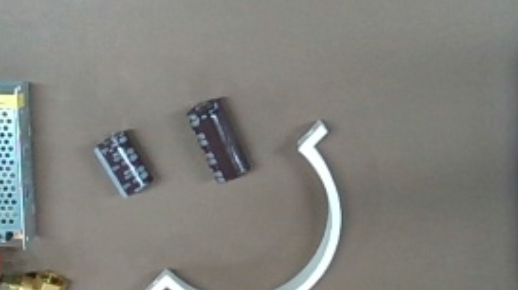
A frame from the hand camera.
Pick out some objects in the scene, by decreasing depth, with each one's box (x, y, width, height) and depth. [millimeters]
1. black capacitor: [95, 131, 59, 66], 573 mm
2. black capacitor: [188, 99, 62, 83], 572 mm

